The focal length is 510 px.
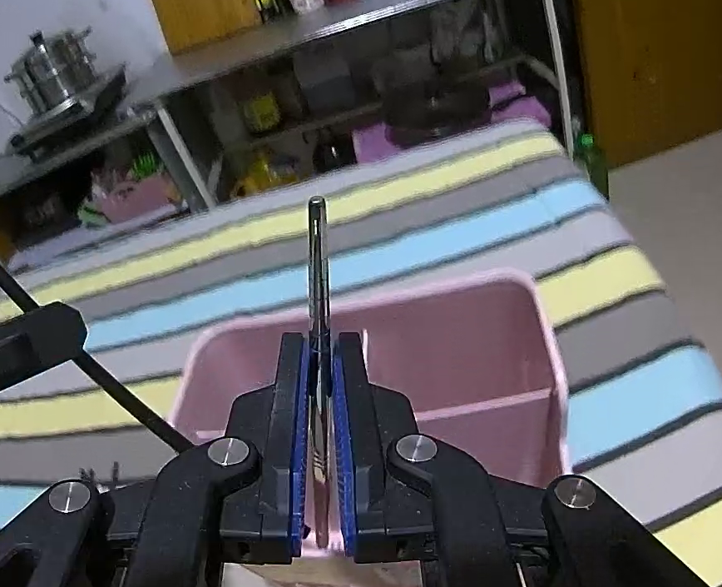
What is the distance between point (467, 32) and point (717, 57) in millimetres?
911

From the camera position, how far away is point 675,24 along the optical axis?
1198mm

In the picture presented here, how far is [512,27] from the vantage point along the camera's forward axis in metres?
1.40

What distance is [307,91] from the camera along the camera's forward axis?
1.45 meters

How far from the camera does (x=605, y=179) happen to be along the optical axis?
137.4 centimetres

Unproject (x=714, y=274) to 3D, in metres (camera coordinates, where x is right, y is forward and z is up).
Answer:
(0.929, 1.112, 0.013)

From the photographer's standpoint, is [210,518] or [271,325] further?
[271,325]

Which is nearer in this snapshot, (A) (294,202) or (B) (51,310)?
(B) (51,310)

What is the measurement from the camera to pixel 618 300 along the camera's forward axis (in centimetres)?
33.2

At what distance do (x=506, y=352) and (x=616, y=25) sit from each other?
1405 mm

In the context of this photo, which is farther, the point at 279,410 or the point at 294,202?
the point at 294,202

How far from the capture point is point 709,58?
1.29 m

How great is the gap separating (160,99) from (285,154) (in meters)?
0.56

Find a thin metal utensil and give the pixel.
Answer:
(316, 270)

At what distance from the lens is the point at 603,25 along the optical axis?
1178mm

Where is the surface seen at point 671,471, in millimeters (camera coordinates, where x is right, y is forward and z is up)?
(174, 236, -105)

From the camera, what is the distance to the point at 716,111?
55.97 inches

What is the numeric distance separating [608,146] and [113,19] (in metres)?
1.65
